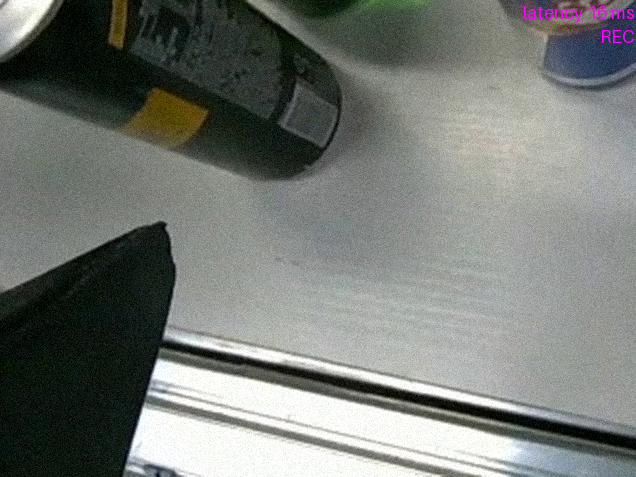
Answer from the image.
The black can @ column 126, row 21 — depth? About 210 millimetres from the camera.
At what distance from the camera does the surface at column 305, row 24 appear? 332 millimetres.
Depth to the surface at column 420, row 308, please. About 298 millimetres from the camera.
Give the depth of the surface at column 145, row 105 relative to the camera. 234 millimetres or so.
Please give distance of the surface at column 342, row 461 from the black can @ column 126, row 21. My estimate is 173 millimetres.
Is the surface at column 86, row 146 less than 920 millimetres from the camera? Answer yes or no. Yes
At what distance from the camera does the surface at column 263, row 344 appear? 323 millimetres, roughly.
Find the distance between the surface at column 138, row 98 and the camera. The surface at column 138, row 98 sits about 231 millimetres away.
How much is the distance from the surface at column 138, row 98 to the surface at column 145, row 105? approx 3 millimetres
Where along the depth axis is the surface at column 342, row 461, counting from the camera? It's roughly 303 millimetres from the lens.
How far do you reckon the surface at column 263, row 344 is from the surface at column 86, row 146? I'd say 124 millimetres.
